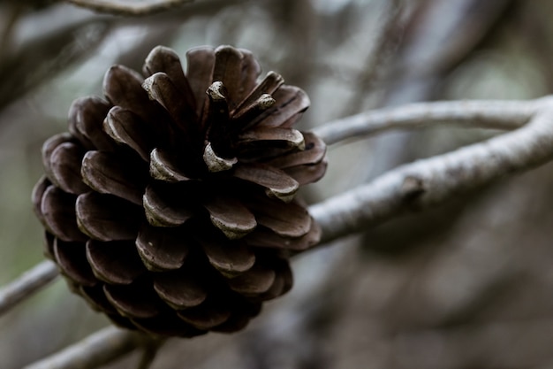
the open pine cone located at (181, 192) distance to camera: 22.4 centimetres
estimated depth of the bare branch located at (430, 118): 27.8 centimetres
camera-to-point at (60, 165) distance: 22.4 centimetres
